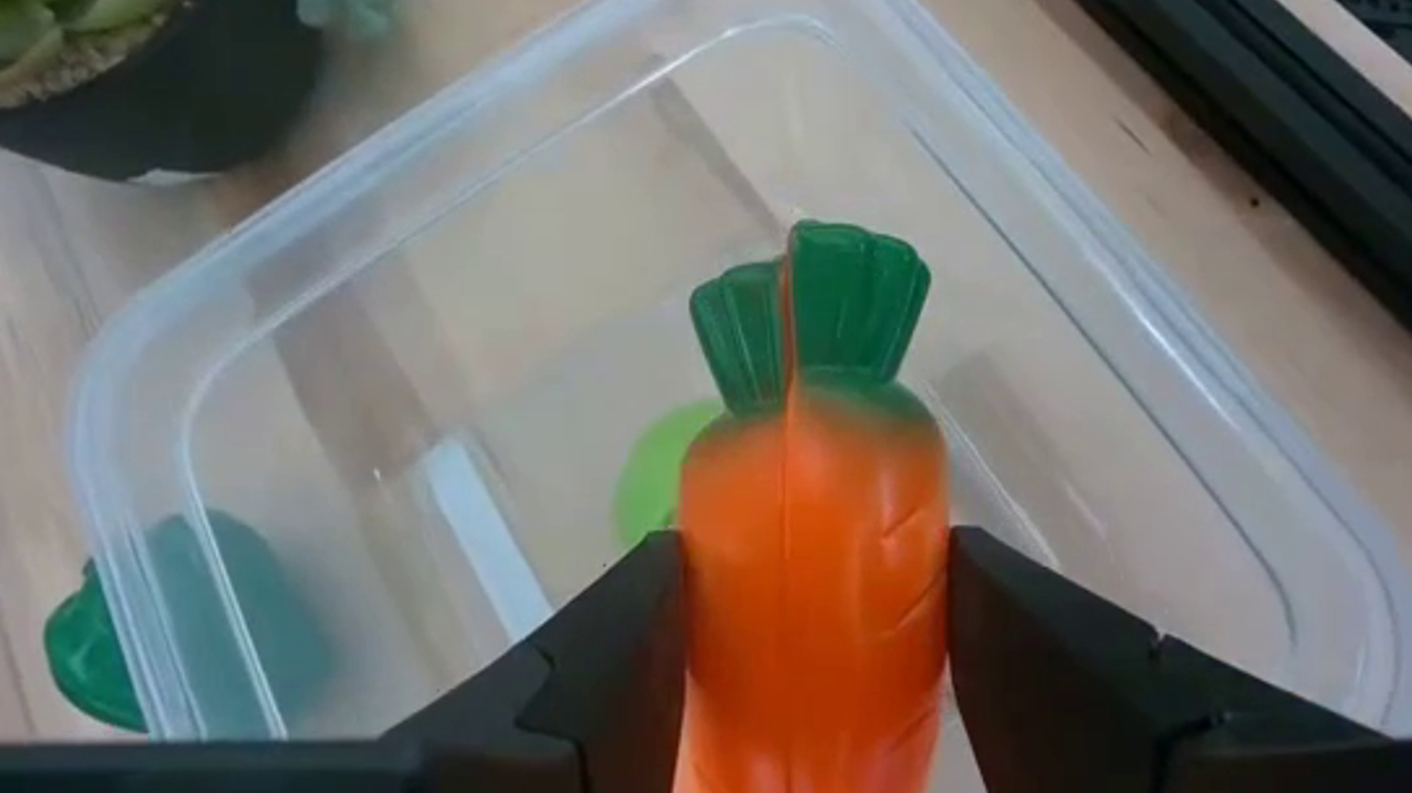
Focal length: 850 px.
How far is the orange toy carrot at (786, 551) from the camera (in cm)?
9.9
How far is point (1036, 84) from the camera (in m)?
0.21
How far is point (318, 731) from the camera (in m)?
0.20
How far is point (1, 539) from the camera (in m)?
0.23
